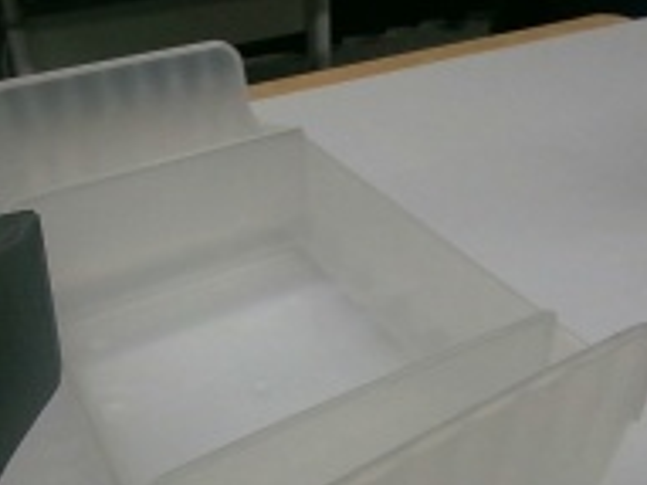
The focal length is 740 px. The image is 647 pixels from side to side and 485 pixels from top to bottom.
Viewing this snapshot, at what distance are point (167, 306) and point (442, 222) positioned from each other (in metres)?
0.146

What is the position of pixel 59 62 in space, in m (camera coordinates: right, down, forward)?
(-0.608, -0.412, 1.716)

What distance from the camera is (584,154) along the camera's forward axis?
1.447ft

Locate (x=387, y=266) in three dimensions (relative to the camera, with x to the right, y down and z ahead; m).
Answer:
(0.026, 0.010, 0.293)

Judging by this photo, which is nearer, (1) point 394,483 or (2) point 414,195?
(1) point 394,483

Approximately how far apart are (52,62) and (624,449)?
169.8cm

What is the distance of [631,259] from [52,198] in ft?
0.846

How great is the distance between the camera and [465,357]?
20.5 centimetres

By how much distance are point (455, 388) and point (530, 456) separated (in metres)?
0.049

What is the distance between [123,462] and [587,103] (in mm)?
401

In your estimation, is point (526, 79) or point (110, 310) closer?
point (110, 310)

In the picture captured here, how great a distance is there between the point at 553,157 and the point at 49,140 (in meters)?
0.285

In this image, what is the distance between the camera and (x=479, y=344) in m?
0.205

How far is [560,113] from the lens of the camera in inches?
19.45

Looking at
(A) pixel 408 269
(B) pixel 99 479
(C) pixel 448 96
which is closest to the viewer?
(B) pixel 99 479

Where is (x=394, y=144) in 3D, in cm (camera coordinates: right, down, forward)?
(4.4, -6.0, 45.4)

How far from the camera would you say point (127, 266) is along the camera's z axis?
312 millimetres

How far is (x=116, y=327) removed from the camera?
305 millimetres

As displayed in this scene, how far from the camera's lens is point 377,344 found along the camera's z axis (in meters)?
0.295

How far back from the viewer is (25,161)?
0.963 ft

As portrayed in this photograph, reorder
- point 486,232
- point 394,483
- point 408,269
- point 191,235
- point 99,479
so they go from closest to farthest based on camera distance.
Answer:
point 394,483
point 99,479
point 408,269
point 191,235
point 486,232

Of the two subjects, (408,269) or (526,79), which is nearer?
(408,269)

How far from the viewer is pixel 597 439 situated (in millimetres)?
181
